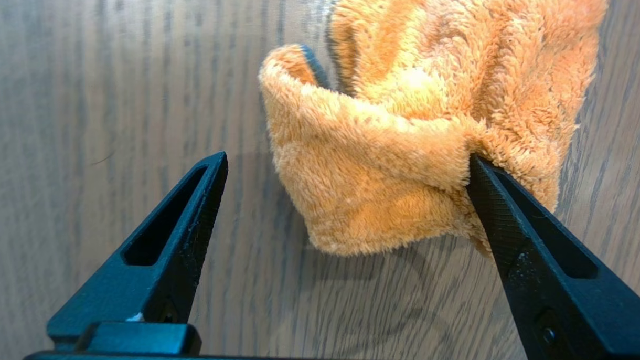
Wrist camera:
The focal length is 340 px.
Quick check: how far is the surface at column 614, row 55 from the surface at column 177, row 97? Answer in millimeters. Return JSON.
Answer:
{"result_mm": 203}
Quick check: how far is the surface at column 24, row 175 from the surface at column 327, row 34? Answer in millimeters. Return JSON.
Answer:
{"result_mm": 151}
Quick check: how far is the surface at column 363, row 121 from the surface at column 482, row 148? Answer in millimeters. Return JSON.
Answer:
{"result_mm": 42}
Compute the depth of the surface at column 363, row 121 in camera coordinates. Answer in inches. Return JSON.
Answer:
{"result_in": 4.0}
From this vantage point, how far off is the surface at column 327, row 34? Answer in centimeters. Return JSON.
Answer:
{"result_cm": 14.6}
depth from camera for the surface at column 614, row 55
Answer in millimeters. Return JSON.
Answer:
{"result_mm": 158}
